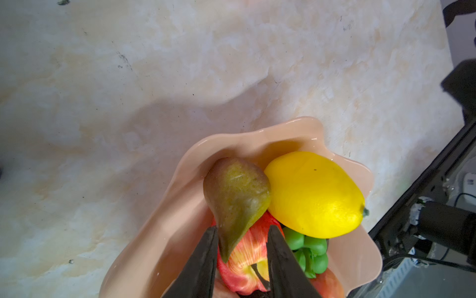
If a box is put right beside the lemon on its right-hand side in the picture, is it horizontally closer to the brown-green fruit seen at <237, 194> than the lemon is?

no

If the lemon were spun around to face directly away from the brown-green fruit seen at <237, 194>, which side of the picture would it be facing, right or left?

right

